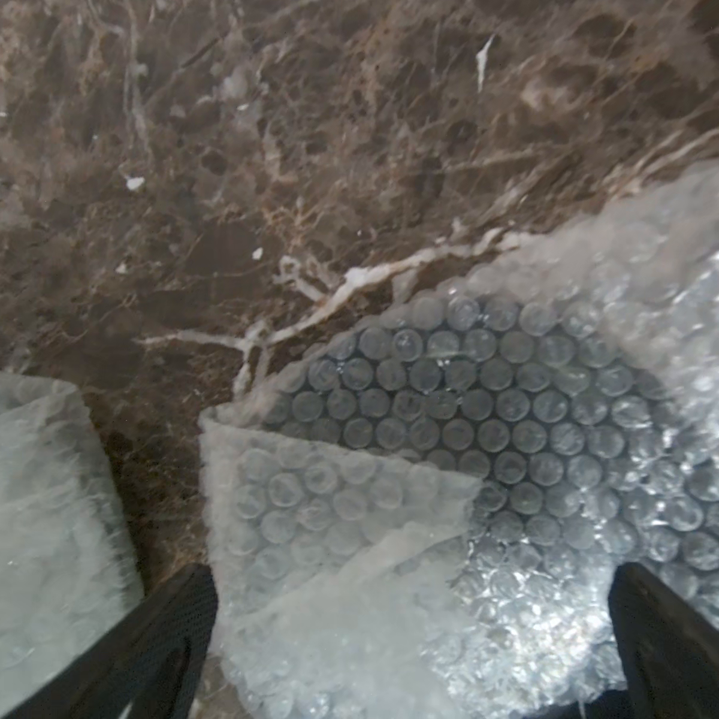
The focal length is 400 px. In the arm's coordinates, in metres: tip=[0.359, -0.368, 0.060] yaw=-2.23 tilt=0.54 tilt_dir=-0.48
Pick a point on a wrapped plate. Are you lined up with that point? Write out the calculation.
Wrapped plate: pixel (494, 404)
Where the gripper would land: (419, 548)
Error right in the image ≈ 0.023 m
Error up in the image ≈ 0.039 m
Image right, in the arm's axes = (cos(yaw), sin(yaw)) = (cos(-2.23), sin(-2.23)) = (-0.612, -0.790)
Image up, in the arm's axes = (-sin(yaw), cos(yaw)) = (0.790, -0.612)
Move = error right · image right + error up · image up = 0.023 · (-0.612, -0.790) + 0.039 · (0.790, -0.612) = (0.017, -0.042) m
Goal = tip + move = (0.359, -0.368) + (0.017, -0.042) = (0.376, -0.410) m
Length of the move = √(0.017² + (-0.042)²) = 0.045 m
Lined up (within 0.02 m)? 0.045 ≥ 0.02, so no
